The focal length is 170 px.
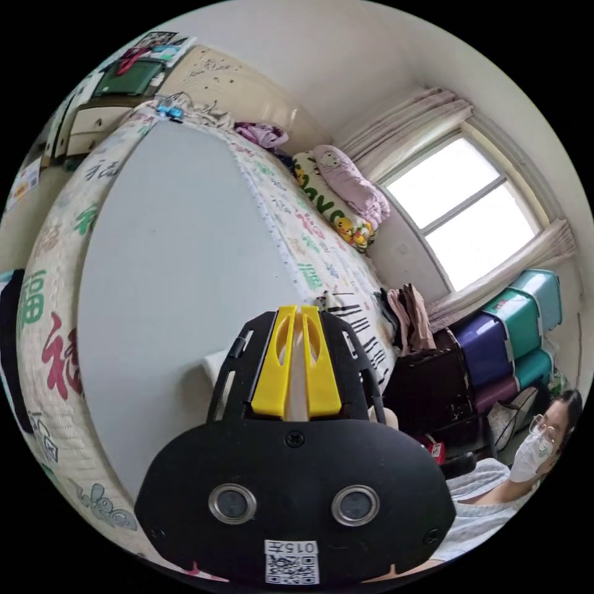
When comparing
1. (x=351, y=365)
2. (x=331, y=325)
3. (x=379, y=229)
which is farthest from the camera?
(x=379, y=229)

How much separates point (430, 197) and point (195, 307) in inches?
91.65

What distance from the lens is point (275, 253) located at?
491mm

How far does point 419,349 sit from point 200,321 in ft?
3.83

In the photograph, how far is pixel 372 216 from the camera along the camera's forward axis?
1.22 meters

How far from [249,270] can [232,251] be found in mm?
61

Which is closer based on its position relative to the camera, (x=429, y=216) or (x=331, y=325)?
(x=331, y=325)

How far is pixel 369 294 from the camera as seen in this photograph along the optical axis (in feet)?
3.37

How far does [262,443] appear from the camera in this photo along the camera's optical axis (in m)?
0.04

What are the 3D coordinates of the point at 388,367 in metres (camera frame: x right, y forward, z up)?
(0.388, 0.673, -0.285)

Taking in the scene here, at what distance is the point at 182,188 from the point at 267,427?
54.7 centimetres

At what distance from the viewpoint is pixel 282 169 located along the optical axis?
1.21 meters

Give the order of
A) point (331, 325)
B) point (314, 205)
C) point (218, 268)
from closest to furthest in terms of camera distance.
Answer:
1. point (331, 325)
2. point (218, 268)
3. point (314, 205)

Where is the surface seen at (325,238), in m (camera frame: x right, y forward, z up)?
(0.143, 0.931, 0.359)

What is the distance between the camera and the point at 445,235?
1378 mm

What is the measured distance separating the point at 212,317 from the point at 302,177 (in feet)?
4.88

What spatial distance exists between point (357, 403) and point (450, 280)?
2037 millimetres

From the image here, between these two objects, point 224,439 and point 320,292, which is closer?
point 224,439

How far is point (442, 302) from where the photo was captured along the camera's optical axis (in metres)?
1.24

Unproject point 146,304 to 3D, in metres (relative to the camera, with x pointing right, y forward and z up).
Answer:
(-0.220, 0.192, -0.003)

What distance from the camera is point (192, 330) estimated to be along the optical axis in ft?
0.76

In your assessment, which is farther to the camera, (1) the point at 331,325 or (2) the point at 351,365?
(1) the point at 331,325

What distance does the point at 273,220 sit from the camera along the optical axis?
0.60 m
